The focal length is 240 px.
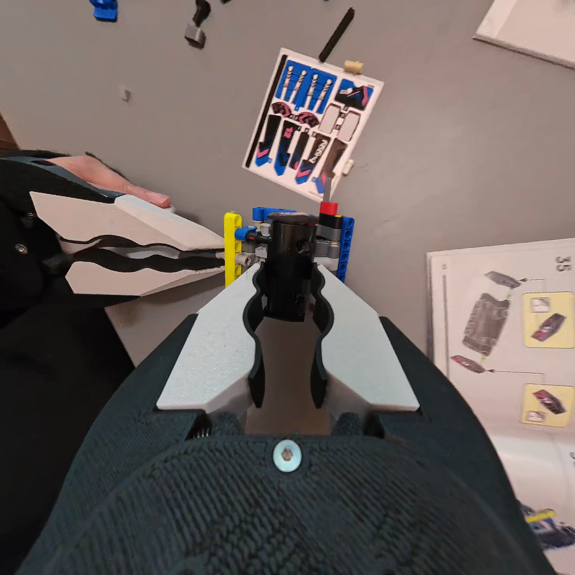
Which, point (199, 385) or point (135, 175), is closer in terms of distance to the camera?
point (199, 385)

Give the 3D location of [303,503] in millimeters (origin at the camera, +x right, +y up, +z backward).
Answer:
(3, -39, -43)

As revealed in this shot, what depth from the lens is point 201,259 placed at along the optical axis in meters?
0.160

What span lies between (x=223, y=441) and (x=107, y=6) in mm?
333

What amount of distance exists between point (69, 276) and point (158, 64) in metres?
0.190

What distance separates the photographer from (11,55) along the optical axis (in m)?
0.245

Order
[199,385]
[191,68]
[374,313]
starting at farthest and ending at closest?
[191,68]
[374,313]
[199,385]

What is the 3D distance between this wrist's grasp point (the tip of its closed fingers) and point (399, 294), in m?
0.094

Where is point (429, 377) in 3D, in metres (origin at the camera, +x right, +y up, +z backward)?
(0.041, -0.026, -0.070)

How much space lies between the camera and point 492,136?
15.0 centimetres

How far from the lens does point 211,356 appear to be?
0.076 m

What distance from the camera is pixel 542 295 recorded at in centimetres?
15.3

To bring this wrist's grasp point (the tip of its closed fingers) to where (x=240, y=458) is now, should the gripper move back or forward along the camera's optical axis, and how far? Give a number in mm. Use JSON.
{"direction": "back", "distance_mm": 104}

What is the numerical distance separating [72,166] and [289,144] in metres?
0.144

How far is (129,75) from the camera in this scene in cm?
21.2

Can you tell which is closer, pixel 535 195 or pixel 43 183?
pixel 43 183

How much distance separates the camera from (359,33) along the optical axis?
6.27 inches

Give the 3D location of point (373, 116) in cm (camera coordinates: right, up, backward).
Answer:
(6.0, 11.8, -16.6)

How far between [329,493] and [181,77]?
27.9 centimetres

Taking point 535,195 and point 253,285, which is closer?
point 253,285

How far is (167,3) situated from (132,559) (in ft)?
1.035

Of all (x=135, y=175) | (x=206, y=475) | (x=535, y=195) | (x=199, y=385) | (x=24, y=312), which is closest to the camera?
(x=206, y=475)

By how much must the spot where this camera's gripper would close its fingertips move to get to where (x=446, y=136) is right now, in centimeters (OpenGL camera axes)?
(10.3, 8.4, -0.4)

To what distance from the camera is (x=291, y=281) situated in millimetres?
141

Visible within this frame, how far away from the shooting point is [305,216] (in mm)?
132

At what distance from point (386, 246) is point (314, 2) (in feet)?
0.565

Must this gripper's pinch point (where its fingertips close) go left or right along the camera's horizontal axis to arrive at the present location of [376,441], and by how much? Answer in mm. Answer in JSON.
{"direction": "right", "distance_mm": 19}
